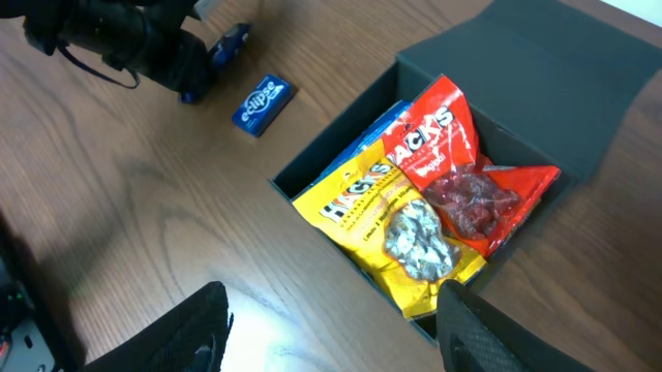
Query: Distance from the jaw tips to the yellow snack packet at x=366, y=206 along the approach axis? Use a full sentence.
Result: Counting only the direction the gripper points, the yellow snack packet at x=366, y=206 is ahead of the jaw tips by 0.187 m.
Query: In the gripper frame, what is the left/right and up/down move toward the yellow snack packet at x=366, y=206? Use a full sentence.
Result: In the end effector's frame, pointing the fingers straight at the yellow snack packet at x=366, y=206 calls for a shift of 0.033 m to the right and 0.068 m down.
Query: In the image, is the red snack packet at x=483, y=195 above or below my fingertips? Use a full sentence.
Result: In the image, the red snack packet at x=483, y=195 is above the fingertips.
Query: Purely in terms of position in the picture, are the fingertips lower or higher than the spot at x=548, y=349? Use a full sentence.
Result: The fingertips are higher in the picture.
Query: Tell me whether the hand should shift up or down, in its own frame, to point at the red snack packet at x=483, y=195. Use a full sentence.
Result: For pointing at the red snack packet at x=483, y=195, the required vertical shift in the gripper's own frame is down.
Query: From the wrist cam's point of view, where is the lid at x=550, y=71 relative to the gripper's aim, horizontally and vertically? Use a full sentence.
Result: To center the lid at x=550, y=71 on the tool axis, the gripper moves 0.260 m to the right and 0.029 m up.
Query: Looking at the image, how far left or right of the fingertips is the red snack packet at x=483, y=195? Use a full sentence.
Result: To be in line with the red snack packet at x=483, y=195, the fingertips should slide 0.137 m to the right.
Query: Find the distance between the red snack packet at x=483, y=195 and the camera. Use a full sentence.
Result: The camera is separated from the red snack packet at x=483, y=195 by 0.297 m.
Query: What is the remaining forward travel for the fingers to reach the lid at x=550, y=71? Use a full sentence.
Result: In the pointing direction, the distance still to close between the jaws and the lid at x=550, y=71 is 0.341 m.
